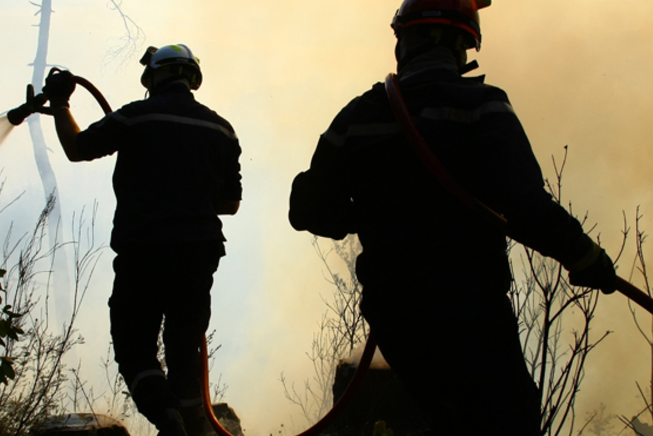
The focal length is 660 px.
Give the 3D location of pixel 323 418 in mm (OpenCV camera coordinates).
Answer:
(-15, 885, 2880)

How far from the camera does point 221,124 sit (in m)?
3.84

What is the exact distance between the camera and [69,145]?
3.77 metres

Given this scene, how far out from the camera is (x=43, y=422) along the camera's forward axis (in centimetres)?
344

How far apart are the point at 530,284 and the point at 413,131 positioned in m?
2.02

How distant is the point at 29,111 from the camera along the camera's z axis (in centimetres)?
408

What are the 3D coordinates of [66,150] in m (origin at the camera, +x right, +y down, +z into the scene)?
(-1.50, -0.39, 3.78)

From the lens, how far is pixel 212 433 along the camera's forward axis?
4.14 metres

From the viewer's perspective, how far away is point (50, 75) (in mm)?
4029

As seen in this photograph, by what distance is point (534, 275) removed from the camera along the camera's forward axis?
353cm

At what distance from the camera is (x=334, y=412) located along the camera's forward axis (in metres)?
2.86

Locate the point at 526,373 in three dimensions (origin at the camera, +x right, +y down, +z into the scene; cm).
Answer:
(62, 48, 205)

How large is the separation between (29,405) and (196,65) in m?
2.12

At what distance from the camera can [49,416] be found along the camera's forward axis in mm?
3641
